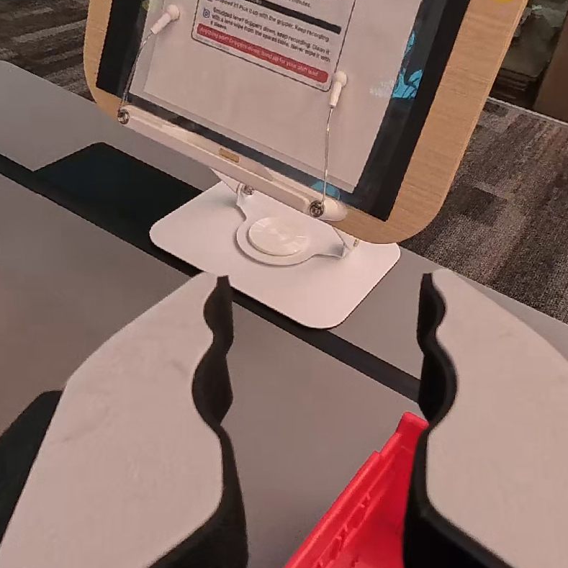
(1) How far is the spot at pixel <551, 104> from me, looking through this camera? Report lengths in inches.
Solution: Around 100.9 in
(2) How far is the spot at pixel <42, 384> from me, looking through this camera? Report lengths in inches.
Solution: Around 18.2 in
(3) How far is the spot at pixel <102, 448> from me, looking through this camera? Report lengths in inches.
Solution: Around 3.3 in
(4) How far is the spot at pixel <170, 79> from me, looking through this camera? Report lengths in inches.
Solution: Around 18.9 in
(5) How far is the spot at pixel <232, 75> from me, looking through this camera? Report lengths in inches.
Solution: Around 17.7 in
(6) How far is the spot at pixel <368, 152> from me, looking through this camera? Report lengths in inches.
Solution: Around 16.0 in
